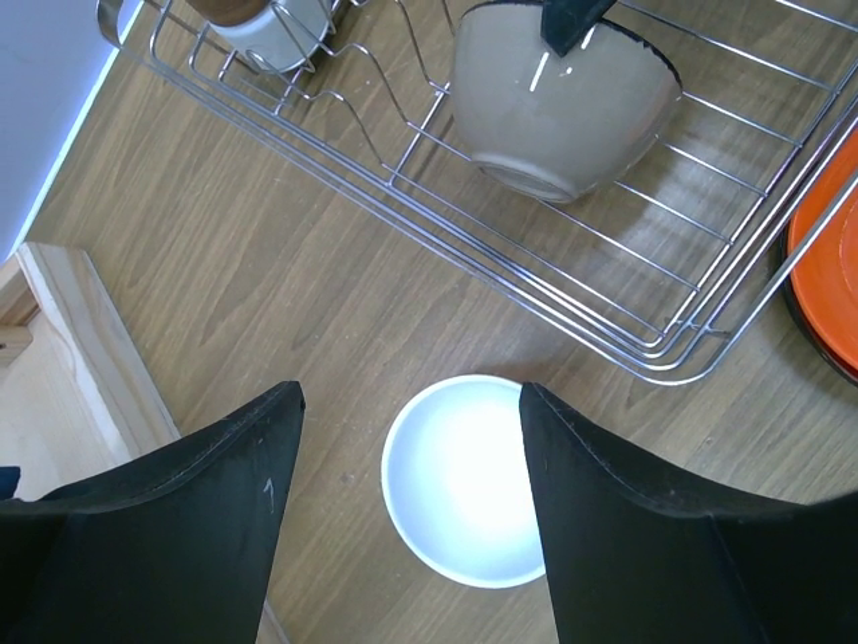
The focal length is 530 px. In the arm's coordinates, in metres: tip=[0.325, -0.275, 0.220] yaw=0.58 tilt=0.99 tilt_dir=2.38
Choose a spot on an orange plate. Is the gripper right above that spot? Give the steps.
Orange plate: at (826, 271)
Where the gripper would land: (509, 382)
Error right in the picture: about 0.158 m
Error up in the picture: about 0.055 m
Picture right, in the arm's axes = (cos(yaw), sin(yaw)) = (cos(0.58), sin(0.58)) = (0.836, 0.548)
Picture up, in the arm's axes = (-sin(yaw), cos(yaw)) = (-0.548, 0.836)
Move = error right * picture right + error up * picture up = 0.158 * (0.836, 0.548) + 0.055 * (-0.548, 0.836) = (0.102, 0.133) m
New position = tip + move = (0.325, -0.275) + (0.102, 0.133) = (0.427, -0.142) m
Distance to move = sqrt(0.102^2 + 0.133^2) = 0.168 m
Lined up (within 0.02 m)? 0.168 >= 0.02, so no
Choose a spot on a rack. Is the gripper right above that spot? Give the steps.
Rack: at (650, 269)
Where the gripper would land: (509, 382)
Error right in the picture: about 0.077 m
Error up in the picture: about 0.067 m
Picture right, in the arm's axes = (cos(yaw), sin(yaw)) = (cos(0.58), sin(0.58)) = (0.836, 0.548)
Picture up, in the arm's axes = (-sin(yaw), cos(yaw)) = (-0.548, 0.836)
Move = error right * picture right + error up * picture up = 0.077 * (0.836, 0.548) + 0.067 * (-0.548, 0.836) = (0.028, 0.098) m
New position = tip + move = (0.325, -0.275) + (0.028, 0.098) = (0.353, -0.177) m
Distance to move = sqrt(0.028^2 + 0.098^2) = 0.102 m
Lined up (within 0.02 m)? 0.102 >= 0.02, so no
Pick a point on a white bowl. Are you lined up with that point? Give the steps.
White bowl: at (453, 466)
Where the gripper would land: (509, 382)
Error right in the picture: about -0.045 m
Error up in the picture: about -0.056 m
Picture right, in the arm's axes = (cos(yaw), sin(yaw)) = (cos(0.58), sin(0.58)) = (0.836, 0.548)
Picture up, in the arm's axes = (-sin(yaw), cos(yaw)) = (-0.548, 0.836)
Move = error right * picture right + error up * picture up = -0.045 * (0.836, 0.548) + (-0.056) * (-0.548, 0.836) = (-0.007, -0.071) m
New position = tip + move = (0.325, -0.275) + (-0.007, -0.071) = (0.318, -0.346) m
Distance to move = sqrt((-0.007)^2 + (-0.071)^2) = 0.071 m
Lined up (within 0.02 m)? 0.071 >= 0.02, so no
